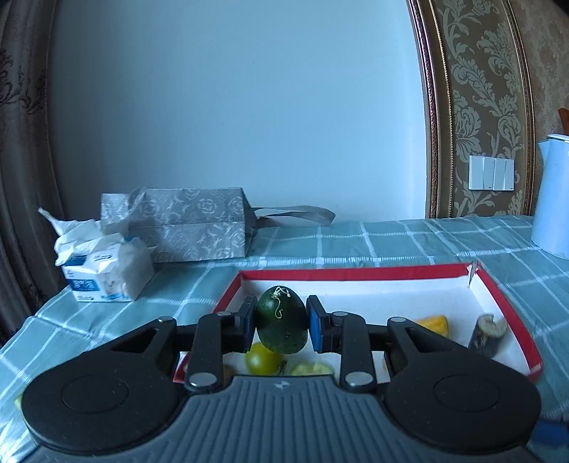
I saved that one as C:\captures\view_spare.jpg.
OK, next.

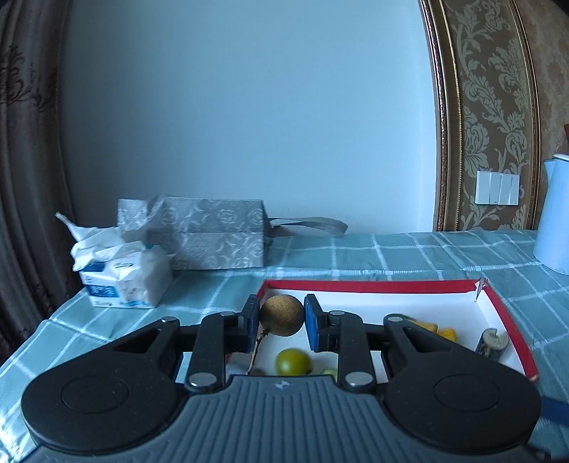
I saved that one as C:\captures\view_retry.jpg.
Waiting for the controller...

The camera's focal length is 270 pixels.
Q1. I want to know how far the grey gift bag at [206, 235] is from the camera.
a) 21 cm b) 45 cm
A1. b)

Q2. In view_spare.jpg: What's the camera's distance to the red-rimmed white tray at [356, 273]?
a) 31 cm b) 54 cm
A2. a)

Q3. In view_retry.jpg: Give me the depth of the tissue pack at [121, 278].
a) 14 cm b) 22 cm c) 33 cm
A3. c)

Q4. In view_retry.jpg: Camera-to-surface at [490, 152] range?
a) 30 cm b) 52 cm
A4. b)

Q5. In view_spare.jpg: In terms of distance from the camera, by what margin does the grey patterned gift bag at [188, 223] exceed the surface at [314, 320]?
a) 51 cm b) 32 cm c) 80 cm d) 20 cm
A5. b)

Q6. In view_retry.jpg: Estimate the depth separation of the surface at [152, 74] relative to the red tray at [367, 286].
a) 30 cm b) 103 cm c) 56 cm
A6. a)

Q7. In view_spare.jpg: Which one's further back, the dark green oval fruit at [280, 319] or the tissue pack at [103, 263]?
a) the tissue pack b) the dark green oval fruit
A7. a)

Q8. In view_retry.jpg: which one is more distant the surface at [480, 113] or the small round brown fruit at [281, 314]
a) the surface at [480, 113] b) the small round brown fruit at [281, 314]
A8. a)

